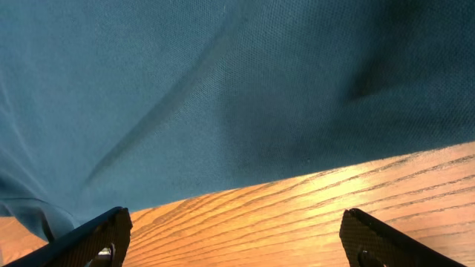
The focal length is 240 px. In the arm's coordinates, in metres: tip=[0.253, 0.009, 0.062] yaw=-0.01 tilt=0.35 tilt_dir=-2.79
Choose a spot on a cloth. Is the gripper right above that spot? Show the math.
Cloth: at (177, 99)
Going straight down, the gripper lands at: (272, 132)
Offset right in the image ≈ -0.066 m
Offset up in the image ≈ 0.013 m
Image right, in the arm's axes = (cos(yaw), sin(yaw)) = (cos(-0.01), sin(-0.01)) = (1.000, -0.010)
Image up, in the arm's axes = (-sin(yaw), cos(yaw)) = (0.010, 1.000)
Move = offset right × image right + offset up × image up = -0.066 × (1.000, -0.010) + 0.013 × (0.010, 1.000) = (-0.066, 0.014) m
New position = tip + move = (0.253, 0.009) + (-0.066, 0.014) = (0.187, 0.023) m
Length of the move = √((-0.066)² + 0.014²) = 0.067 m
Lined up (within 0.02 m)? 0.067 ≥ 0.02, so no
